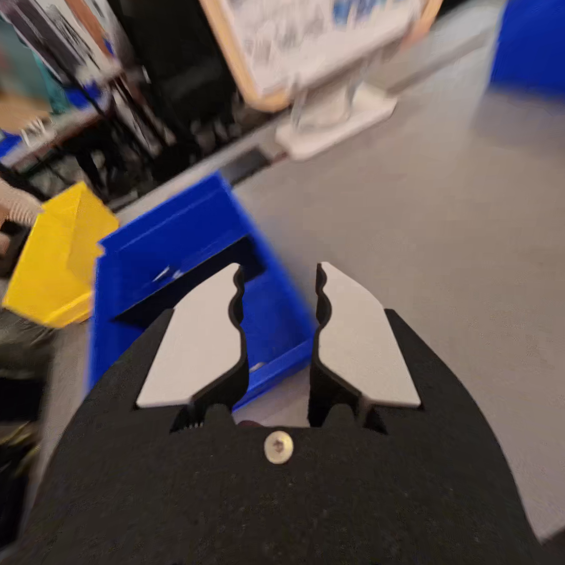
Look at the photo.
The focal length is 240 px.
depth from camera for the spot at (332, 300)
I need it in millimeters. About 97 millimeters
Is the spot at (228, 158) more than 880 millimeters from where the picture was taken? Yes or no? No
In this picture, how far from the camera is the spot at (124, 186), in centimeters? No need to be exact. About 238 centimeters
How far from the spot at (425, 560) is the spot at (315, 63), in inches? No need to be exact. About 19 inches
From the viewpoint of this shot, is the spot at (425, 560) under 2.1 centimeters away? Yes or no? No
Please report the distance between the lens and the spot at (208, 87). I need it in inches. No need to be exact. About 57 inches
